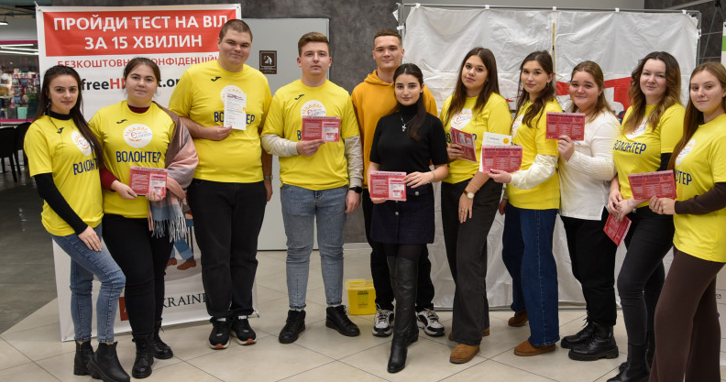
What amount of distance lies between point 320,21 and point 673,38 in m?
3.08

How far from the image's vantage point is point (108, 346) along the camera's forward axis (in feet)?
11.2

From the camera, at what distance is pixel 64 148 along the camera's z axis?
10.4 feet

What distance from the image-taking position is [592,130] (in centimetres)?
324

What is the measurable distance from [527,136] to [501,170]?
325mm

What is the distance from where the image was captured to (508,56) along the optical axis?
14.1ft

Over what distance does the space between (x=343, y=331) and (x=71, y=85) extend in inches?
79.4

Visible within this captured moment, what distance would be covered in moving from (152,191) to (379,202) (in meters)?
1.13

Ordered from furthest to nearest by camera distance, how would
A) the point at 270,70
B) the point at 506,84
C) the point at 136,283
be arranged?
1. the point at 270,70
2. the point at 506,84
3. the point at 136,283

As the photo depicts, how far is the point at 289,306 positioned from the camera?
14.1 feet

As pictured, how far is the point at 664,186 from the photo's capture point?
259cm

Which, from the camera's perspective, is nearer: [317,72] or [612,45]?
[317,72]

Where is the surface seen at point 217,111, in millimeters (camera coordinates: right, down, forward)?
(-788, -436, 3630)

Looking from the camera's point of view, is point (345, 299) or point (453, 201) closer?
point (453, 201)

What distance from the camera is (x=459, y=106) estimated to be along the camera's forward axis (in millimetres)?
3540

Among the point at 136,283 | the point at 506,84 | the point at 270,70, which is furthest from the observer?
the point at 270,70

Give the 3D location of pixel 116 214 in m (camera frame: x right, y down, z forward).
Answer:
(-1.22, 0.12, 3.36)

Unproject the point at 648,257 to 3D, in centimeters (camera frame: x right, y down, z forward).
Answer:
(132, 31, 286)

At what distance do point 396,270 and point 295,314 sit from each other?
828 mm

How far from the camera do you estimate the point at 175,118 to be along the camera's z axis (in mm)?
3556

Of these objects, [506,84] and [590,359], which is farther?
[506,84]

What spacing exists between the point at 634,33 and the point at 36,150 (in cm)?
370

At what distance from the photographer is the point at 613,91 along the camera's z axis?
437cm
